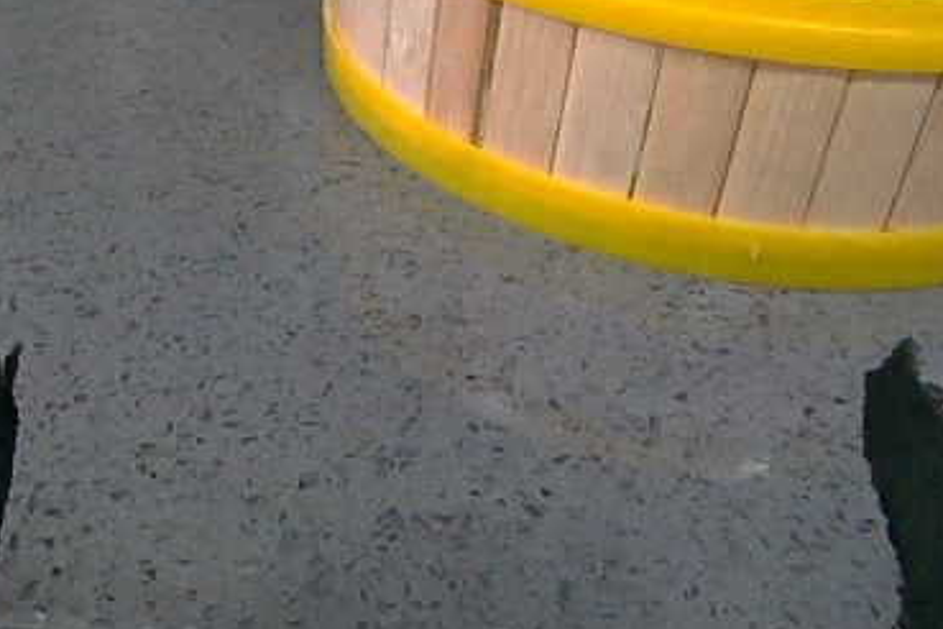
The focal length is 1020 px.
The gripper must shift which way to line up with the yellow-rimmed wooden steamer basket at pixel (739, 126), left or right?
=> right
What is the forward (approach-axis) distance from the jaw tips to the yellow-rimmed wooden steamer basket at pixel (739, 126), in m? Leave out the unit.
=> 0.104
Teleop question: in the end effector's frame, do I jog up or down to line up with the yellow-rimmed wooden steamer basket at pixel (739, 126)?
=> down
